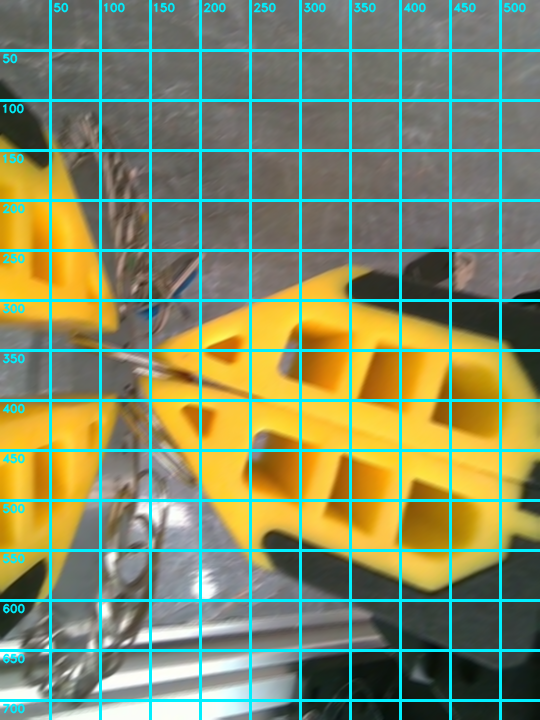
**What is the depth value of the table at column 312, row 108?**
0.267 m

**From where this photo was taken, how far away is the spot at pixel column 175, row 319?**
0.242 m

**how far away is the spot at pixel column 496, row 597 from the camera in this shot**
0.067 m

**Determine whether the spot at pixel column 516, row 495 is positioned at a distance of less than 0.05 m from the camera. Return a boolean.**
False

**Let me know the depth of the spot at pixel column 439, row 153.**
0.319 m

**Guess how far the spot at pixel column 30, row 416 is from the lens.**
0.062 m

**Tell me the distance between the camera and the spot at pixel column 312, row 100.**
0.267 m

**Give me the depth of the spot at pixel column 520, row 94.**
0.353 m

